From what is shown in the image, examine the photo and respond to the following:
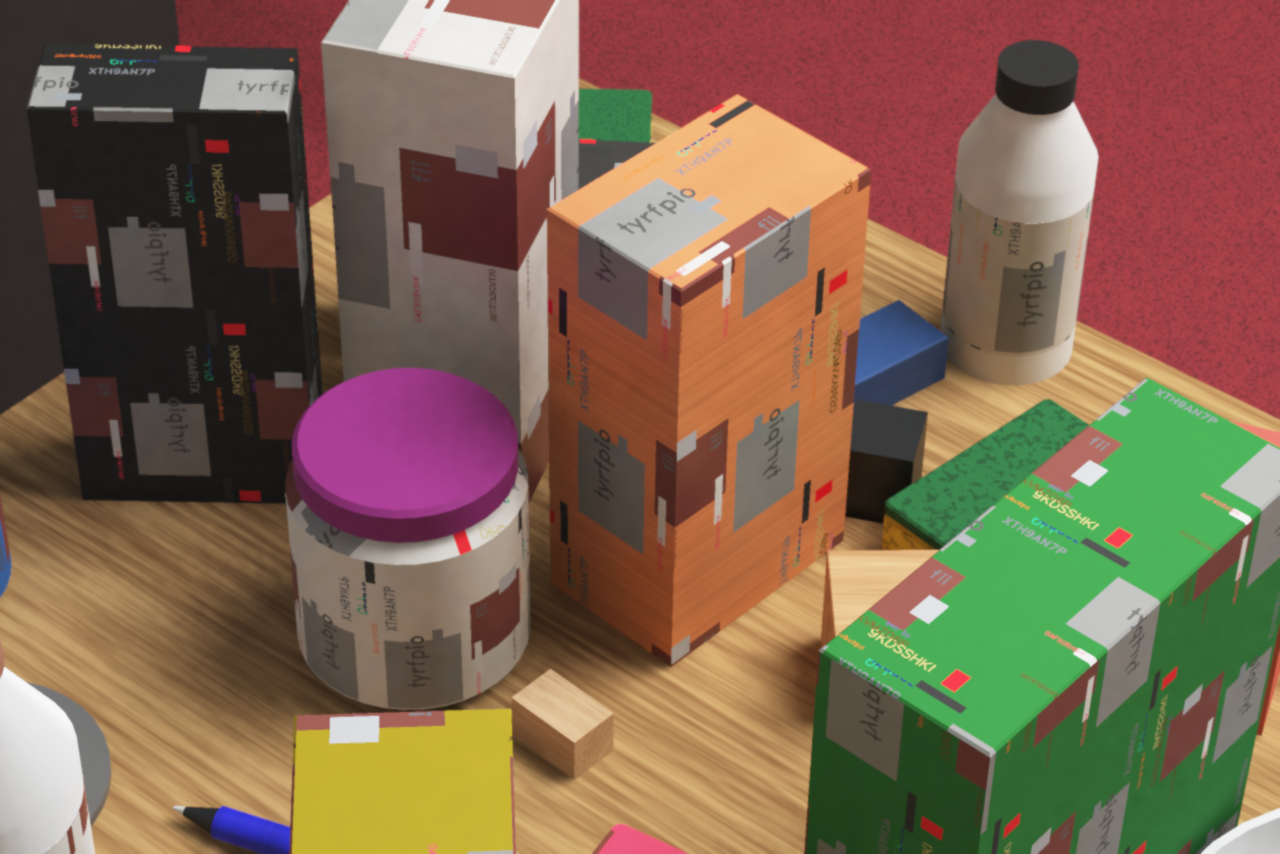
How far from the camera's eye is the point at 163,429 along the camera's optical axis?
1.15 metres

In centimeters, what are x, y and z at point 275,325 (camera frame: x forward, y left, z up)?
(112.0, 13.0, 3.6)

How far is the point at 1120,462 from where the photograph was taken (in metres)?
0.91

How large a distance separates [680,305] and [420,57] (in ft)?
0.42

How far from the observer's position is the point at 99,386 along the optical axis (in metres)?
1.14

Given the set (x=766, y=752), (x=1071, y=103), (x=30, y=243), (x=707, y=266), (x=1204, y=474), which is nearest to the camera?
(x=1204, y=474)

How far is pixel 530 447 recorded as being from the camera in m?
1.16

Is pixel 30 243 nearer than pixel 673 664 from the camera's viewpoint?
No

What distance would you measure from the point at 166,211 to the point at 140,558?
0.467 ft

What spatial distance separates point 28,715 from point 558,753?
0.736 ft

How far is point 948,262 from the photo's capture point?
1224 mm

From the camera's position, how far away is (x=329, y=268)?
128.5 centimetres

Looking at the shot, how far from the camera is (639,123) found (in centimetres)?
130.5

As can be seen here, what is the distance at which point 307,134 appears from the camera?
93.91 inches

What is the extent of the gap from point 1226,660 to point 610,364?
23.8 centimetres

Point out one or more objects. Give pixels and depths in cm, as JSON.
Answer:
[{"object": "block", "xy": [882, 456], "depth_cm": 115.2}, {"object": "box", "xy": [452, 189], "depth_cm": 108.0}]

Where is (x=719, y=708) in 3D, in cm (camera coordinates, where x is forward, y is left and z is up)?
(110.2, -2.8, -9.9)
